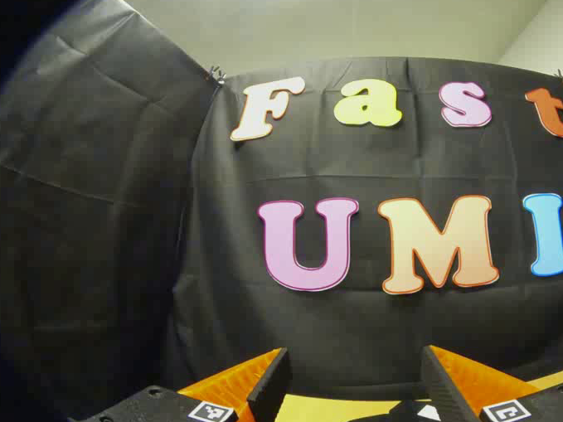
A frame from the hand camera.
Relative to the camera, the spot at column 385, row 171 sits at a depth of 77.1 cm.
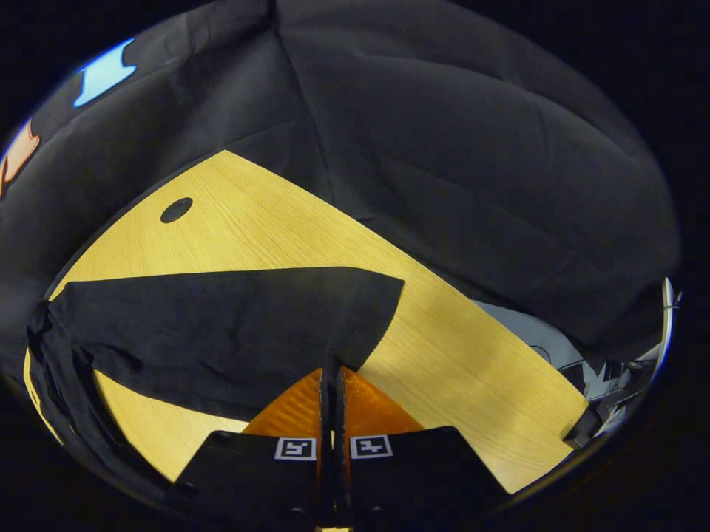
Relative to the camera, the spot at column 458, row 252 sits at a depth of 73.9 cm.
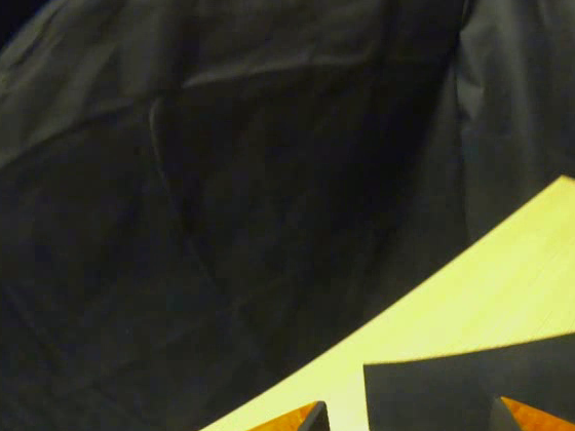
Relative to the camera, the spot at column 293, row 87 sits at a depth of 45.5 cm.
